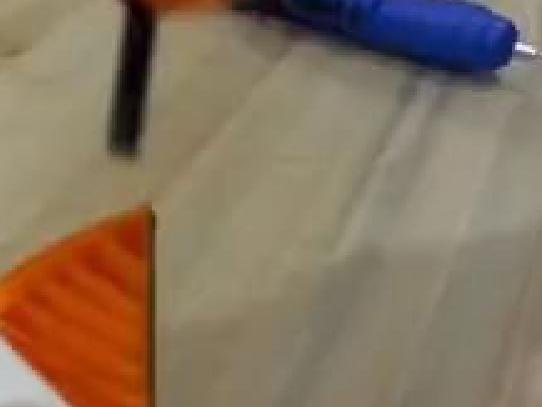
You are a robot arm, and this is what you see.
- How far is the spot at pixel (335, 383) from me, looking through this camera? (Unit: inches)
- about 15.4 in
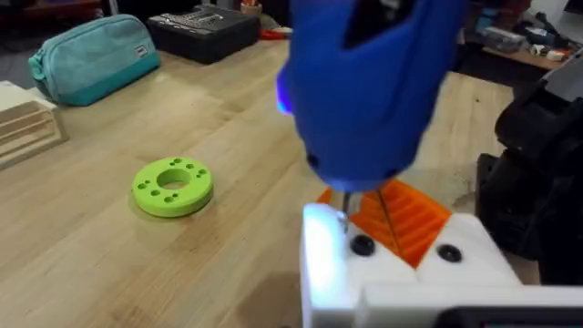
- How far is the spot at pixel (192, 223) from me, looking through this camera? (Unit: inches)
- about 14.3 in
